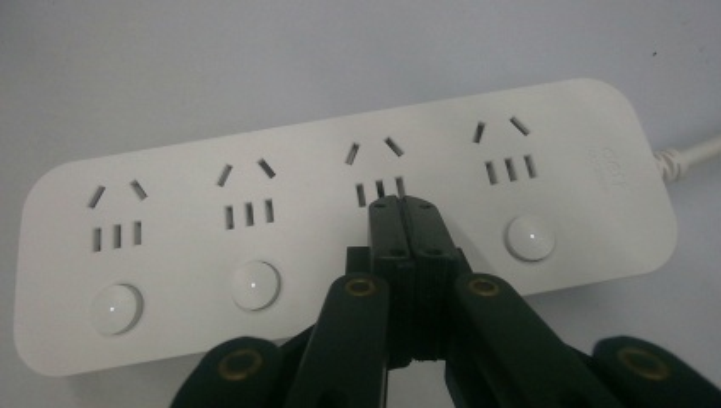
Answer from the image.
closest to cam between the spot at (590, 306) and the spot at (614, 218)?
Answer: The spot at (614, 218).
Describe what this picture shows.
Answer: A dark gripper with its fingers together is in front of a white power strip that has four groups of sockets and round buttons, lying on a plain pale surface.
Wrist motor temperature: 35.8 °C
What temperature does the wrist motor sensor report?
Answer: The wrist motor sensor reports 35.8 °C.
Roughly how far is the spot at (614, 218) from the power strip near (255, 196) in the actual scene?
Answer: ~11.1 centimetres.
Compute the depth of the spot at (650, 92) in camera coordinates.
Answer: ~15.5 centimetres.
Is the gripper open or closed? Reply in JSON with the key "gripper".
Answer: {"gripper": "closed"}
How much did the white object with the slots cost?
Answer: The photo can't show what it cost, so I can't tell.
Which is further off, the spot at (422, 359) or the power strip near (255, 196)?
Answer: The power strip near (255, 196).
